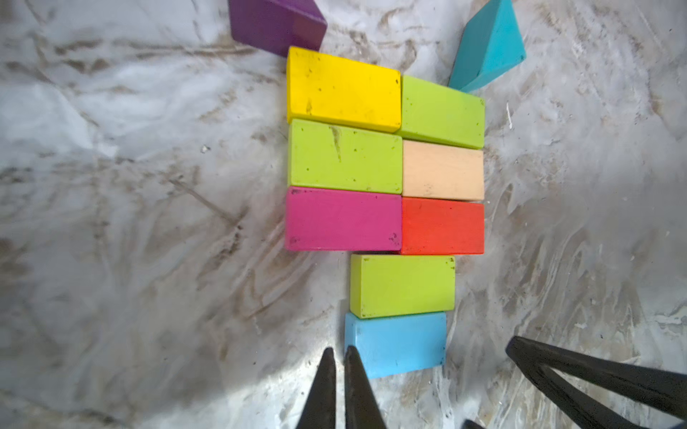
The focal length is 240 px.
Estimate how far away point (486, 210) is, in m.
0.169
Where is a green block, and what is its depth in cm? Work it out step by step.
Pixel: (347, 158)
Edge pixels: (289, 151), (402, 161)
Size in the image = sqrt((402 - 289)**2 + (161 - 151)**2) = 113 px
Real size ~ 6.0 cm
Distance = focal length * real size / size in the image = 240 * 6.0 / 113 = 12.7 cm
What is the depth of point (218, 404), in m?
0.112
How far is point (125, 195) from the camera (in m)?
0.103
